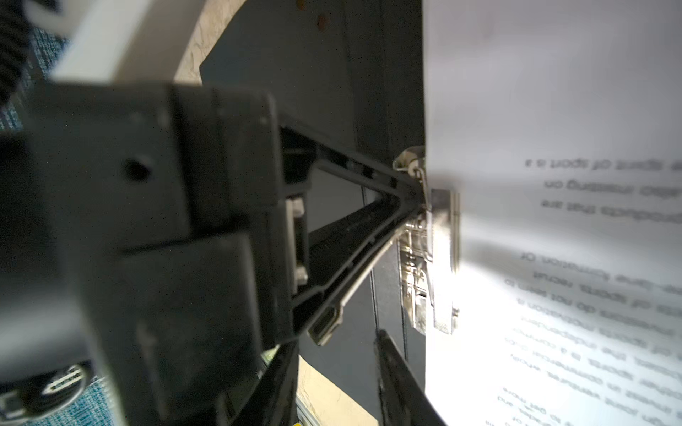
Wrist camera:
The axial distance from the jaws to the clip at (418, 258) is 43 millimetres.
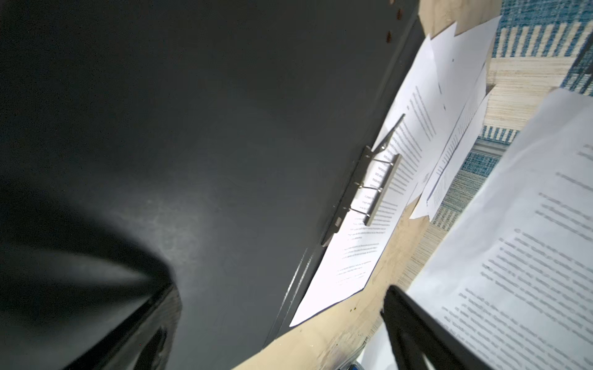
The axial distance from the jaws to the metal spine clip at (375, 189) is 110 millimetres.
